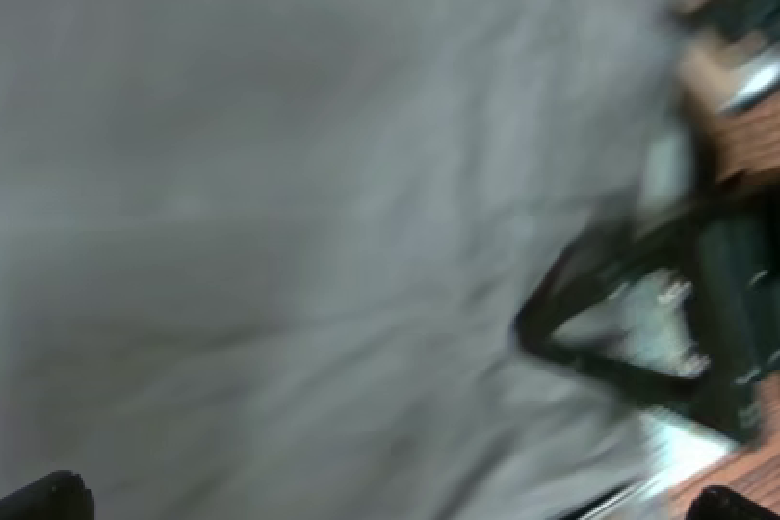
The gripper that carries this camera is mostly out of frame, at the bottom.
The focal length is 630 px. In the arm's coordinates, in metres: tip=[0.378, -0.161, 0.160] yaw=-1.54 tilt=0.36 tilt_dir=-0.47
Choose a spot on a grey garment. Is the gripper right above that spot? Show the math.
Grey garment: pixel (226, 178)
Where the gripper would land: (320, 310)
Offset right in the image: about -0.036 m
Offset up in the image: about 0.053 m
Image right, in the arm's axes = (cos(yaw), sin(yaw)) = (cos(-1.54), sin(-1.54)) = (0.031, -1.000)
Image up, in the arm's axes = (-sin(yaw), cos(yaw)) = (1.000, 0.031)
Move = offset right * image right + offset up * image up = -0.036 * (0.031, -1.000) + 0.053 * (1.000, 0.031) = (0.052, 0.038) m
Target = tip + move = (0.378, -0.161) + (0.052, 0.038) = (0.430, -0.123) m
Distance to move = sqrt(0.052^2 + 0.038^2) = 0.064 m
Lined up (within 0.02 m)? 0.064 >= 0.02, so no
